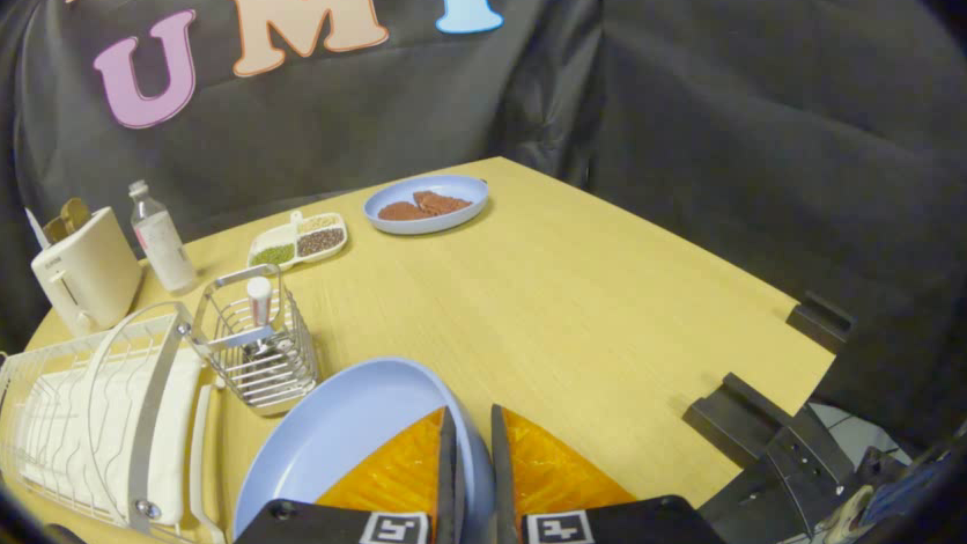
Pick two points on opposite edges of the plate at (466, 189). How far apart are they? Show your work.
Actual size ≈ 20.6 cm
Edges: (364, 213), (489, 195)
Size in the image = √((489 - 364)² + (213 - 195)²) = 126 px
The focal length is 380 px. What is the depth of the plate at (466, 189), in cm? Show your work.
Distance from the camera = focal length × actual size / size in the image = 380 × 20.6 / 126 = 62.1 cm
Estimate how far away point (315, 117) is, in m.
0.731
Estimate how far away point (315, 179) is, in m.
0.804
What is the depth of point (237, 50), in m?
0.576
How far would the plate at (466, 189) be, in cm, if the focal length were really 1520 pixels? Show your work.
Distance from the camera = focal length × actual size / size in the image = 1520 × 20.6 / 126 = 248.5 cm
